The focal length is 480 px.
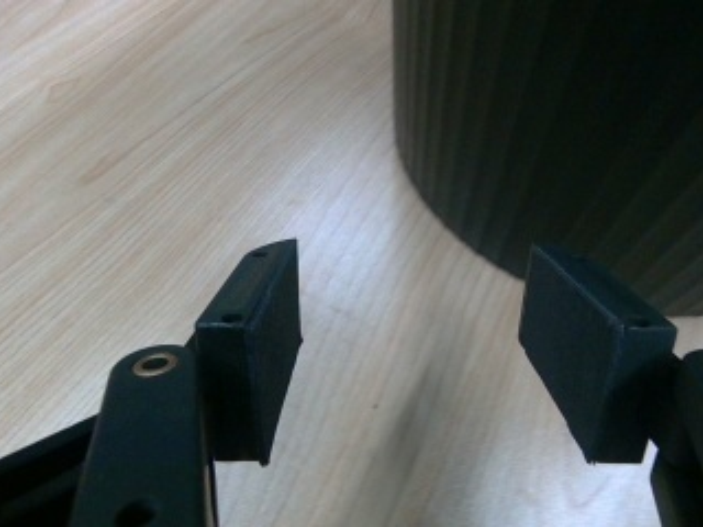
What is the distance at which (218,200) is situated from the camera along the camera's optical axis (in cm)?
20.4

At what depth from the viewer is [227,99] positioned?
0.238m

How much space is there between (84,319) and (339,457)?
105 mm

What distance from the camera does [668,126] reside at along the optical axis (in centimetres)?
10.7

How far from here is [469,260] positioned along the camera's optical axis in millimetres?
185

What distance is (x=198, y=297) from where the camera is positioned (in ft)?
0.588

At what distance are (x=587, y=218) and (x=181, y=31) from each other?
0.790 feet

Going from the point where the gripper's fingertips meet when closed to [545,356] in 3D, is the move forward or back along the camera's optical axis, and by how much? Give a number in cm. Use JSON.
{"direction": "back", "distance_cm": 1.9}

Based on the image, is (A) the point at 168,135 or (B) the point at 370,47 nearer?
(A) the point at 168,135

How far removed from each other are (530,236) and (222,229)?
11.8 centimetres

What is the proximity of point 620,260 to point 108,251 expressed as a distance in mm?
185

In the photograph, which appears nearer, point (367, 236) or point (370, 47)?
point (367, 236)

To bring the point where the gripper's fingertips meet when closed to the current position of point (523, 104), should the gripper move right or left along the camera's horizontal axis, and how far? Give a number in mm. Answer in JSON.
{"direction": "right", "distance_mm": 31}

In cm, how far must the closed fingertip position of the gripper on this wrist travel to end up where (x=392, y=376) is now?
5.7

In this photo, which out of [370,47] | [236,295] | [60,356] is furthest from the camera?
[370,47]

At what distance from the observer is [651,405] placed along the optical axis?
0.074m

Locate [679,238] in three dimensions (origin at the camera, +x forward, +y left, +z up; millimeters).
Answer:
(131, -93, 7)

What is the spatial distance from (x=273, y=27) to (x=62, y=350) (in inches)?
7.90

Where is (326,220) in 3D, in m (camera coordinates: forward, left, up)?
(0.197, 0.010, 0.018)

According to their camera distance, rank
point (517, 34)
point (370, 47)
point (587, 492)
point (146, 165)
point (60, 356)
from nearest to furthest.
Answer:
point (517, 34) → point (587, 492) → point (60, 356) → point (146, 165) → point (370, 47)

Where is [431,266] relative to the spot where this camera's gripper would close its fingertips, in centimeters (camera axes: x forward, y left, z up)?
(7.1, -1.7, 0.6)

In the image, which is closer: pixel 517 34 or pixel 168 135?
pixel 517 34

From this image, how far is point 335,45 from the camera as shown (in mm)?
260

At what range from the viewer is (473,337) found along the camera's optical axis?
168 millimetres

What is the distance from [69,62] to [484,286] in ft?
0.798

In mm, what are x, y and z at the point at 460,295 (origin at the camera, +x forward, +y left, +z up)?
(177, -41, -12)

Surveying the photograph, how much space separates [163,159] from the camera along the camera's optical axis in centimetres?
21.8
